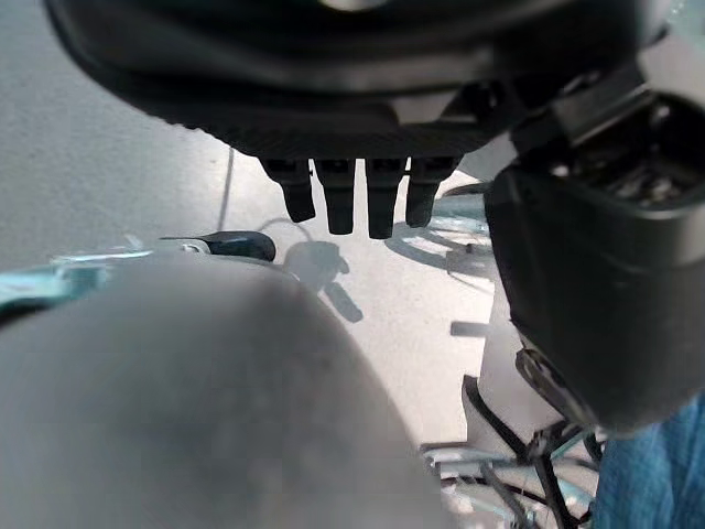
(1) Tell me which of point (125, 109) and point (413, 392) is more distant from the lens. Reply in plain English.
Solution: Between point (125, 109) and point (413, 392), the one lying at greater depth is point (413, 392).
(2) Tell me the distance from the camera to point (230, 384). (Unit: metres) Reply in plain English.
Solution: The camera is separated from point (230, 384) by 0.146 metres.
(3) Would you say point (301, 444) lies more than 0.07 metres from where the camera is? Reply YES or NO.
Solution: YES
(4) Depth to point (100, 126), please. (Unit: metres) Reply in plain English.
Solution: The depth of point (100, 126) is 0.518 metres.
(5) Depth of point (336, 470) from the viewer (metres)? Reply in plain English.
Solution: The scene depth at point (336, 470) is 0.129 metres.
